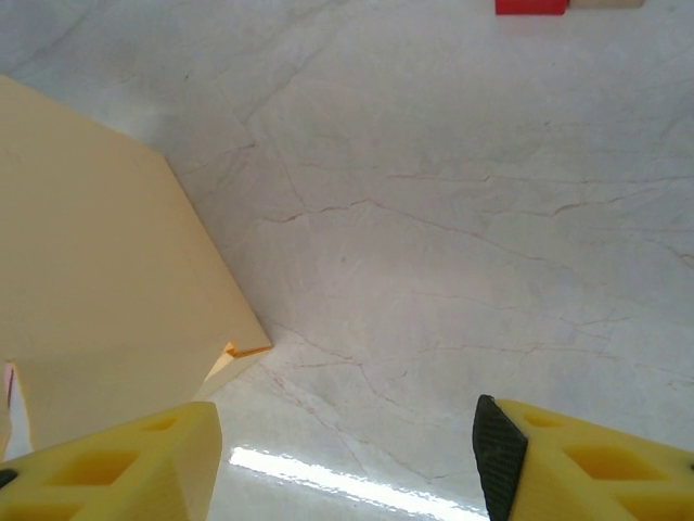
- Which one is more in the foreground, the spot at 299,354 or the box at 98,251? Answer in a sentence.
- In this photo, of the spot at 299,354 and the box at 98,251, the one closer to the camera is the box at 98,251.
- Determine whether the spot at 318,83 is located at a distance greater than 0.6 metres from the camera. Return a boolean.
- False
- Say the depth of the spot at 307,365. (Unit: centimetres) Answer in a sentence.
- The distance between the lens and the spot at 307,365 is 23.1 centimetres.
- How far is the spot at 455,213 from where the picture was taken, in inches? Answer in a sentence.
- Relative to the camera, the spot at 455,213 sits at a depth of 8.3 inches.
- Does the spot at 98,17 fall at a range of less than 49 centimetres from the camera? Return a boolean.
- True
